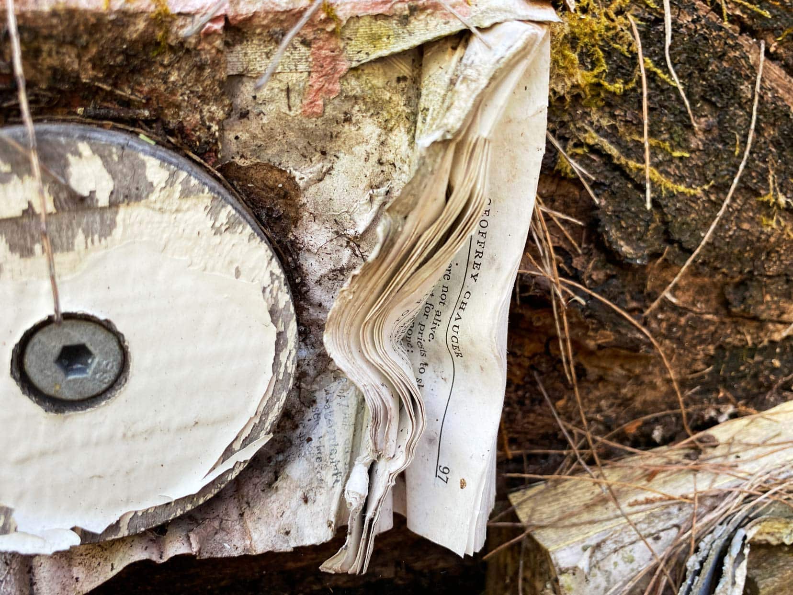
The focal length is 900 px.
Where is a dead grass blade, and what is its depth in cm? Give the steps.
Location: (730, 192)
Endpoints: (649, 313), (763, 42)
Size in the image = sqrt((763 - 649)^2 + (313 - 42)^2) = 294 px
True size: about 7.7 cm
Distance = focal length * true size / size in the image = 900 * 7.7 / 294 = 23.6 cm
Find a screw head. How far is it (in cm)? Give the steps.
Location: (73, 359)
Endpoints: (21, 360), (124, 358)
Size in the image = sqrt((124 - 21)^2 + (360 - 358)^2) = 103 px
True size: about 2.0 cm
Distance = focal length * true size / size in the image = 900 * 2.0 / 103 = 17.5 cm
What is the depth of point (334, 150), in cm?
19.1
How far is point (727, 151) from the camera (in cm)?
23.1
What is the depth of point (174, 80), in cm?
17.8
